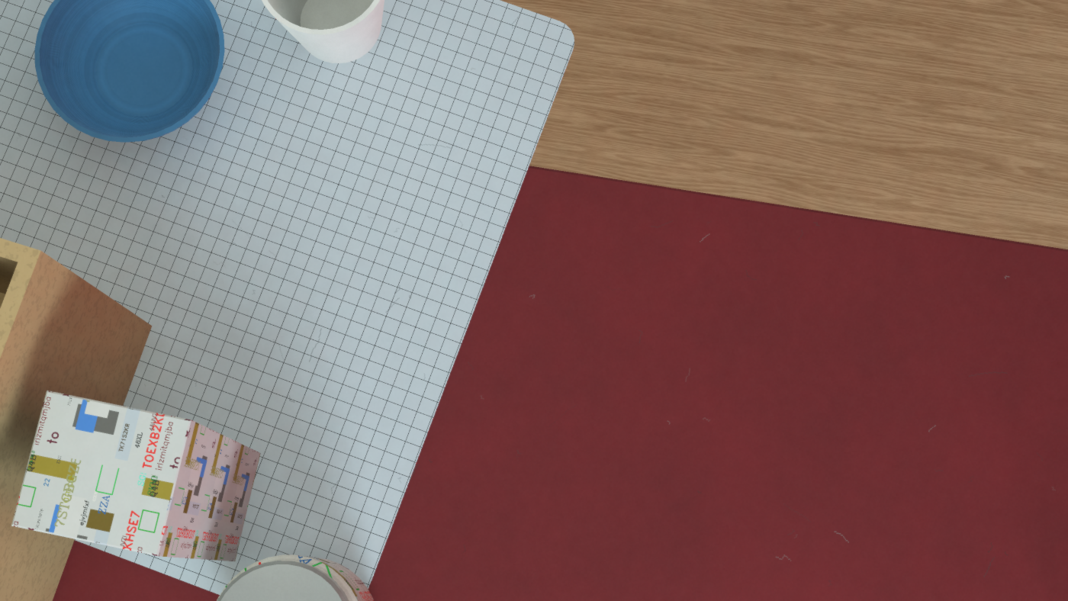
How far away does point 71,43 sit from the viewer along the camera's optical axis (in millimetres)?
968

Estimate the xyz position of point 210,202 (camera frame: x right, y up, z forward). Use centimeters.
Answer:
(-20.5, 6.2, 96.7)

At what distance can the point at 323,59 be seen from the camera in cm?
98.0

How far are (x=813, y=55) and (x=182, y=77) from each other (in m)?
1.169

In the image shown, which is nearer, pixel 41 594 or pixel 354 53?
pixel 41 594

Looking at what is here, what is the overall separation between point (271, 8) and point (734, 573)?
43.7cm

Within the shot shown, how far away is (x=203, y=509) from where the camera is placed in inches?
31.95

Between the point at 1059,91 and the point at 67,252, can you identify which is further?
the point at 1059,91

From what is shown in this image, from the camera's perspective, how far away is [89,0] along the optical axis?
3.168 feet

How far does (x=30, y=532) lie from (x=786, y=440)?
0.446m

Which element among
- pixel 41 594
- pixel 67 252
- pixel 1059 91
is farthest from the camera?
pixel 1059 91

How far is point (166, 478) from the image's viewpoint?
0.740 meters

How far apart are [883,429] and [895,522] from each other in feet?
0.187

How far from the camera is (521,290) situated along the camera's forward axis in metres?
0.959

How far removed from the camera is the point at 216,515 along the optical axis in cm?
84.7

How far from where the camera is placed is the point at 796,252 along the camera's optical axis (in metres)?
0.964

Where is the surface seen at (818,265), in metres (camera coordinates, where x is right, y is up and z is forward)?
(0.179, 0.022, 0.963)

